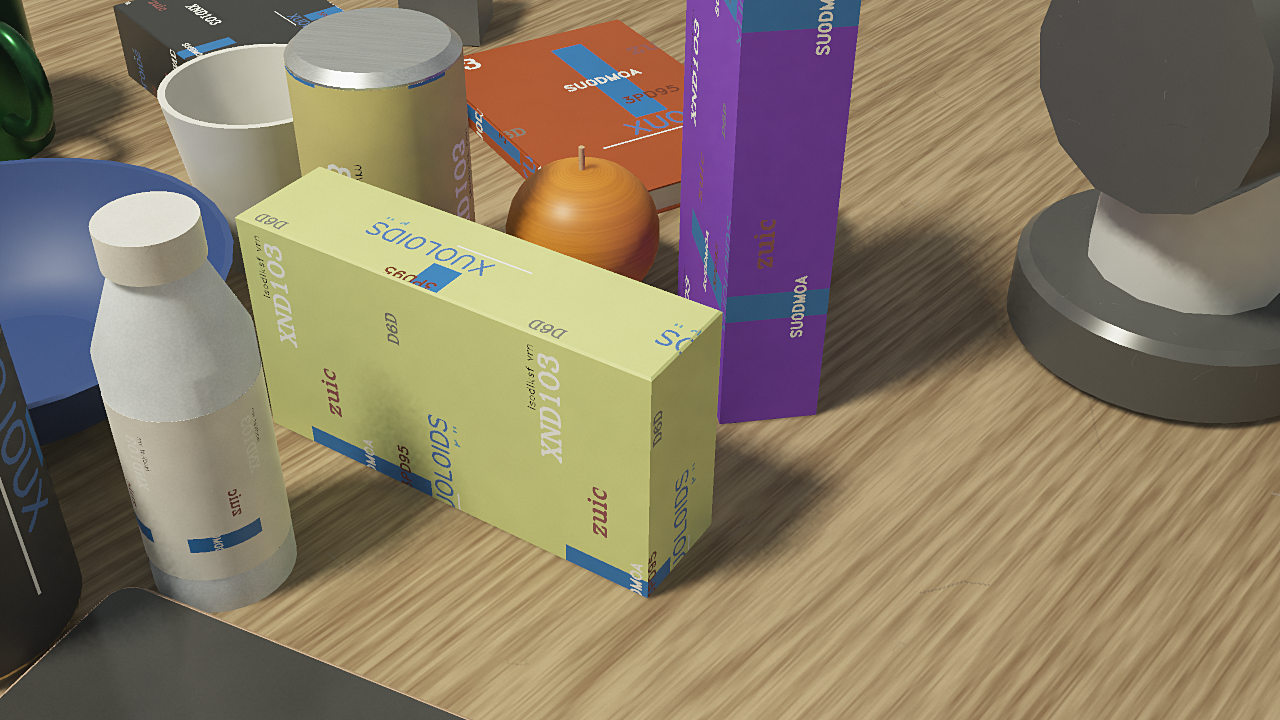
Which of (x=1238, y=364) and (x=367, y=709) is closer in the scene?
(x=367, y=709)

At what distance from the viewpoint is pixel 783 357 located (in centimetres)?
51.9

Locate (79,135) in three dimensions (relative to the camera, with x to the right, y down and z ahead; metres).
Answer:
(-0.285, -0.114, 0.714)

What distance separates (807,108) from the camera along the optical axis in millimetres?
458

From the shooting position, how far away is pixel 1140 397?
0.533 meters

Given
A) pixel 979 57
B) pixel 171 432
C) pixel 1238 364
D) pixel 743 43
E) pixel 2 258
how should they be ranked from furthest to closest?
pixel 979 57, pixel 2 258, pixel 1238 364, pixel 743 43, pixel 171 432

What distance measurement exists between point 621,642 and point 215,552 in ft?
0.430

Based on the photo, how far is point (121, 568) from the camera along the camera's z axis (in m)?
0.471

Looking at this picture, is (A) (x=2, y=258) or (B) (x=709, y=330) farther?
(A) (x=2, y=258)

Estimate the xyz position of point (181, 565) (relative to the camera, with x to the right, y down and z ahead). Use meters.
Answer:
(-0.145, 0.065, 0.443)

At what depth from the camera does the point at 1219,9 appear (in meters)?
0.452

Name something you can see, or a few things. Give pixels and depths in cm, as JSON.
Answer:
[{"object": "box", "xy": [489, 372], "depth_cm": 44.6}]

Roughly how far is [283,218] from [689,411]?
0.155m

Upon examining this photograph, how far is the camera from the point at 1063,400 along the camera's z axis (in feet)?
1.799

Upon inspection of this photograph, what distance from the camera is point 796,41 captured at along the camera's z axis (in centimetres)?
44.3

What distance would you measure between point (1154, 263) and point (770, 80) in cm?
18.1

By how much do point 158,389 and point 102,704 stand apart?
0.319 ft

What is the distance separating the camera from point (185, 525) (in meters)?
0.432
